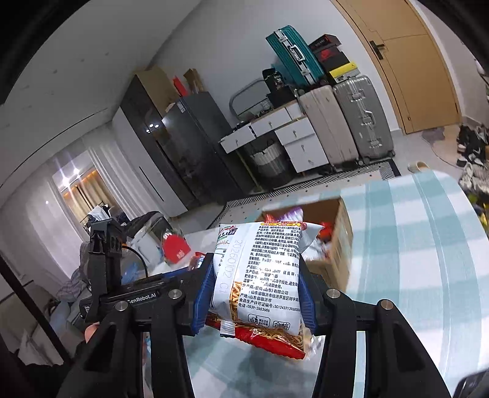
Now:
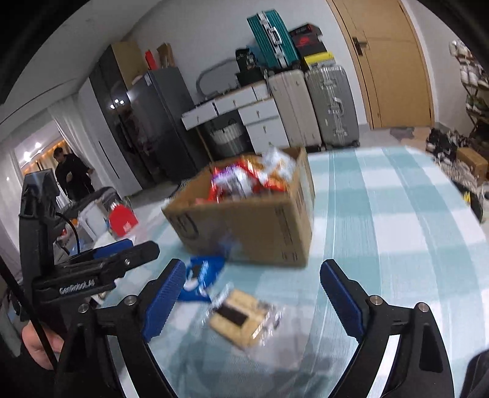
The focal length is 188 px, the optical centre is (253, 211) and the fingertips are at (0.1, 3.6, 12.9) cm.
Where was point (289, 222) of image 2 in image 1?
[330, 276]
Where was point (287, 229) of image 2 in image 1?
[328, 279]
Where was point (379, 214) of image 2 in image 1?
[405, 251]
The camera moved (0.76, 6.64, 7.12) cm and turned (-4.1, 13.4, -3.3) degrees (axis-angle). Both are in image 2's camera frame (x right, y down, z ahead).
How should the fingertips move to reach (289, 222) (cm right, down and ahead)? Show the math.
In image 1: (330, 276)
Lens distortion: too large to triangulate
Estimated depth ≈ 20.4 cm
Right of the camera = (x − centre x) × depth ÷ focal length = (289 − 253) × 20.4 ÷ 188 = 3.9 cm
Down from the camera = (y − centre y) × depth ÷ focal length = (222 − 211) × 20.4 ÷ 188 = 1.2 cm
From the fingertips = (right, down, depth) − fingertips = (3.9, 1.2, 20.4) − (0.1, 3.6, 12.9) = (3.8, -2.4, 7.5) cm
Would closing now pinch that exact spot? no
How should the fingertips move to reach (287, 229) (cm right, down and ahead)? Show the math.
In image 1: (328, 279)
Lens distortion: too large to triangulate
Estimated depth ≈ 21.2 cm
Right of the camera = (x − centre x) × depth ÷ focal length = (287 − 253) × 21.2 ÷ 188 = 3.8 cm
Down from the camera = (y − centre y) × depth ÷ focal length = (229 − 211) × 21.2 ÷ 188 = 2.0 cm
From the fingertips = (right, down, depth) − fingertips = (3.8, 2.0, 21.2) − (0.1, 3.6, 12.9) = (3.7, -1.6, 8.3) cm
Would closing now pinch that exact spot? no
